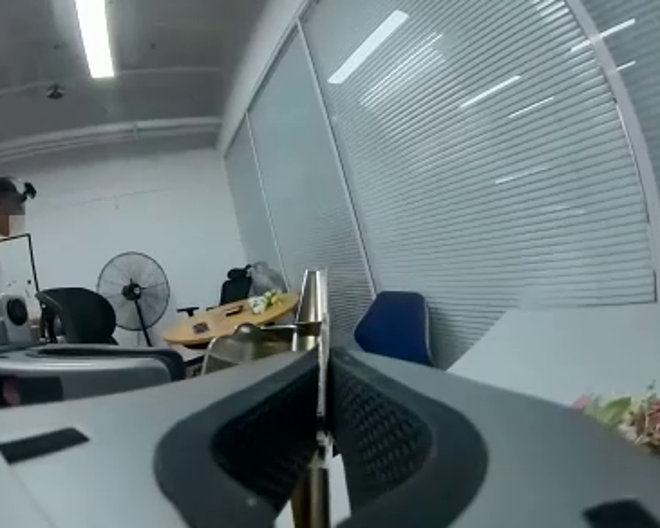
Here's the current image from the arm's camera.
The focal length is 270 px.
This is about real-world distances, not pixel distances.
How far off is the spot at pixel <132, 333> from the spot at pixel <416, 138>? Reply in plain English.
Just about 3.297 m.
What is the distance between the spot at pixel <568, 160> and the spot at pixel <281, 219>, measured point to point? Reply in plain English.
approx 1.855 m
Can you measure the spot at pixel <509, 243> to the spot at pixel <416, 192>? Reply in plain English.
My estimate is 0.380 m.
